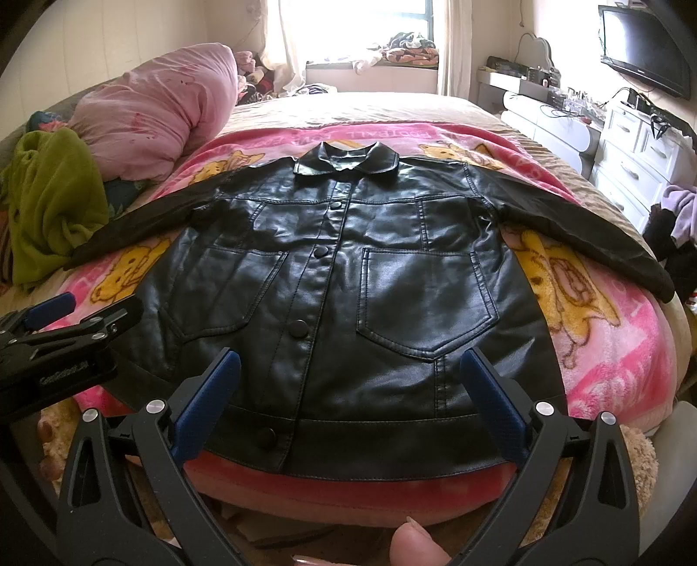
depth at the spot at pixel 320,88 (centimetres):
212.9
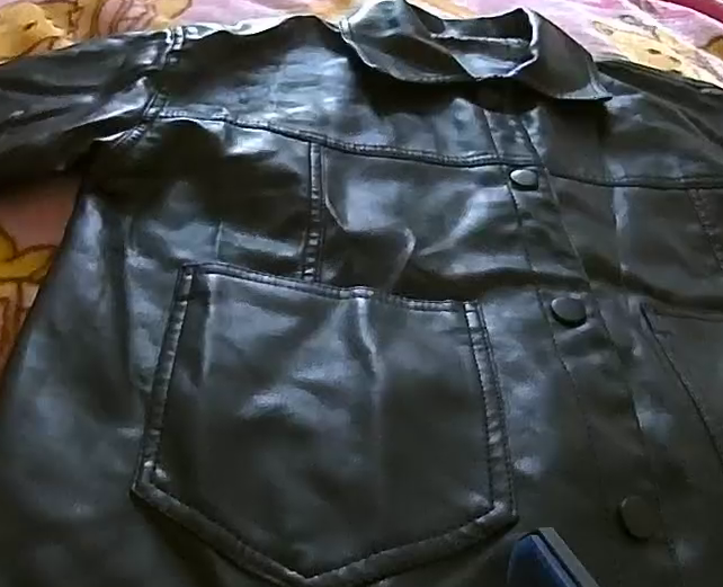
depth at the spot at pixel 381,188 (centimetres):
36.6
